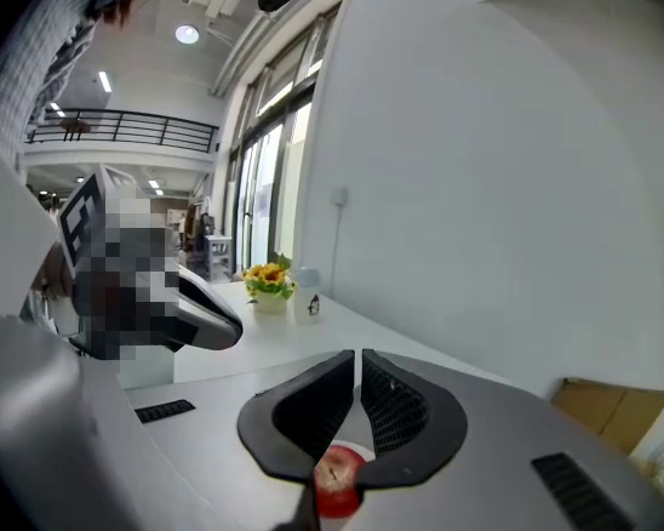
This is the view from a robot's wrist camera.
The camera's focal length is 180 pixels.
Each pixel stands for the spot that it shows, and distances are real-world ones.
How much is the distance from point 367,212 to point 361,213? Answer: about 1.4 inches
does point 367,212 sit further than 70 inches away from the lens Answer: nope
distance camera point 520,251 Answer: about 14.7 inches
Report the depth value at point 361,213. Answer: about 31.9 inches
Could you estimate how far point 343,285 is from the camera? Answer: about 36.3 inches
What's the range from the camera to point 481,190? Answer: about 17.4 inches
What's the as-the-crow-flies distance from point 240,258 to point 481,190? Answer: about 137.5 inches
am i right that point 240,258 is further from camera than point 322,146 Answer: yep
